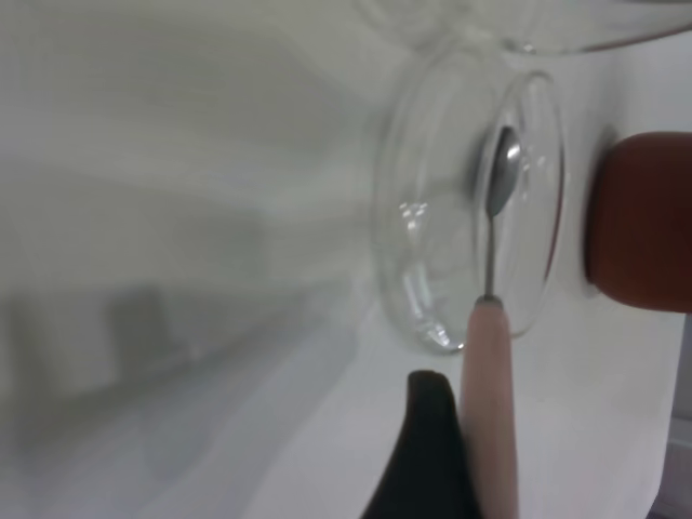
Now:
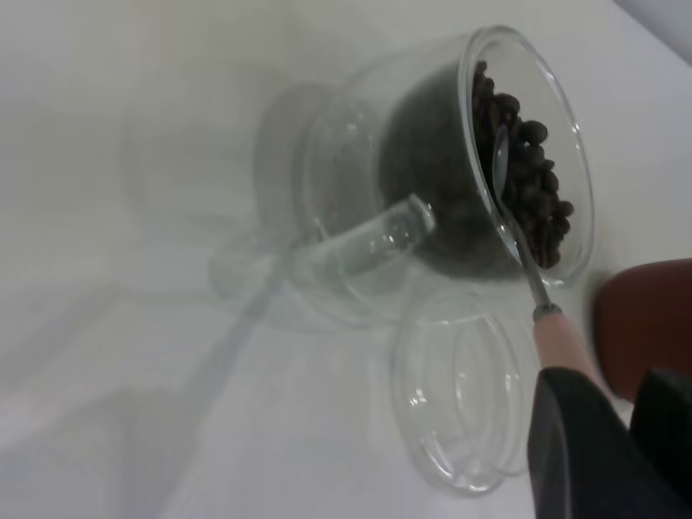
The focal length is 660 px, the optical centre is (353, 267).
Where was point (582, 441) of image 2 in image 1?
on the gripper
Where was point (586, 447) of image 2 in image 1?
on the gripper
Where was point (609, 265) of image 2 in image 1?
[619, 126]
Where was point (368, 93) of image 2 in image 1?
out of view
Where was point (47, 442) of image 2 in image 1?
out of view
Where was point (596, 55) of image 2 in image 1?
out of view
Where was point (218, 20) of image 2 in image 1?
out of view
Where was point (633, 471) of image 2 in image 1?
on the gripper
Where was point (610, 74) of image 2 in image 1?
out of view
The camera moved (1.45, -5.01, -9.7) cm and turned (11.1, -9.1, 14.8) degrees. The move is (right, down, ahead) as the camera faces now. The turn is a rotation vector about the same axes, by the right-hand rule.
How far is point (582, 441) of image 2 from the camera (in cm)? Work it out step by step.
Same point in image 1: it moves with the camera, so can't triangulate
Depth ~ 9.7 cm
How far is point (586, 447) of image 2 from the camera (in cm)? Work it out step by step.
Same point in image 1: it moves with the camera, so can't triangulate
Depth ~ 9.5 cm
